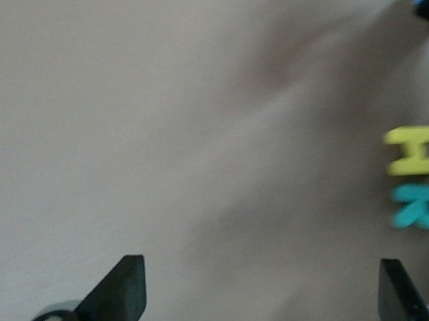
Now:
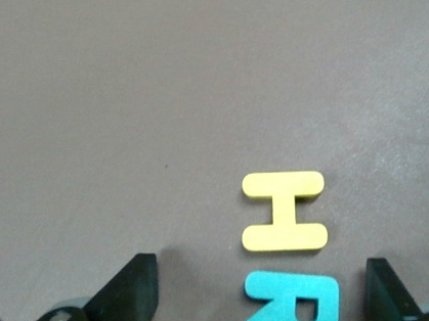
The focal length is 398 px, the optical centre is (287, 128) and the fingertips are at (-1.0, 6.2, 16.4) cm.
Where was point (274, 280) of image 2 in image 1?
[413, 192]
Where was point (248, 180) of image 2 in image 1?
[389, 134]
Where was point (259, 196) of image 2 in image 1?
[400, 142]
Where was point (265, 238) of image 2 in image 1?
[404, 168]
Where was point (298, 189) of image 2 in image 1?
[424, 137]
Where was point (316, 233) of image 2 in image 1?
out of view
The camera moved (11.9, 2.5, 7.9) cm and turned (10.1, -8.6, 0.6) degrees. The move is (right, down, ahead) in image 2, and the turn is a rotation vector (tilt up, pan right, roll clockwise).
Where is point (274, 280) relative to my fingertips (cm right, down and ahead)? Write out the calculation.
In image 1: (413, 192)
Lens distortion: small
Corrected for the turn = (413, 192) rotated by (-10.1, 8.6, -0.6) degrees = (492, 272)
Disparity in x = 492 - 274 = 218 px
Pixels from centre = 492 - 287 = 205 px
Depth = (focal length * move right - pixels from centre * move ahead) / disparity = (398 * 11.9 - 205 * 7.9) / 218 = (4736.2 - 1619.5) / 218 = 3116.7 / 218 = 14.3 cm
Right of the camera = (x - centre x) * depth / focal length = (274 - 287) * 14.3 / 398 = -0.5 cm
Down from the camera = (y - centre y) * depth / focal length = (280 - 128) * 14.3 / 398 = 5.5 cm
Offset = (right, down, depth) - fingertips = (-0.5, 5.5, 14.3) - (-1.0, 6.2, 16.4) = (0.5, -0.7, -2.1) cm
Would closing now pinch that exact spot? yes
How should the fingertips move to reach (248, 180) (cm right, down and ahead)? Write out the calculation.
In image 1: (389, 134)
Lens distortion: small
Corrected for the turn = (389, 134) rotated by (-10.1, 8.6, -0.6) degrees = (459, 206)
Disparity in x = 459 - 248 = 211 px
Pixels from centre = 459 - 287 = 172 px
Depth = (focal length * move right - pixels from centre * move ahead) / disparity = (398 * 11.9 - 172 * 7.9) / 211 = (4736.2 - 1358.8) / 211 = 3377.4 / 211 = 16.0 cm
Right of the camera = (x - centre x) * depth / focal length = (248 - 287) * 16.0 / 398 = -1.6 cm
Down from the camera = (y - centre y) * depth / focal length = (180 - 128) * 16.0 / 398 = 2.1 cm
Offset = (right, down, depth) - fingertips = (-1.6, 2.1, 16.0) - (-1.0, 6.2, 16.4) = (-0.6, -4.1, -0.4) cm
Would closing now pinch that exact spot? no
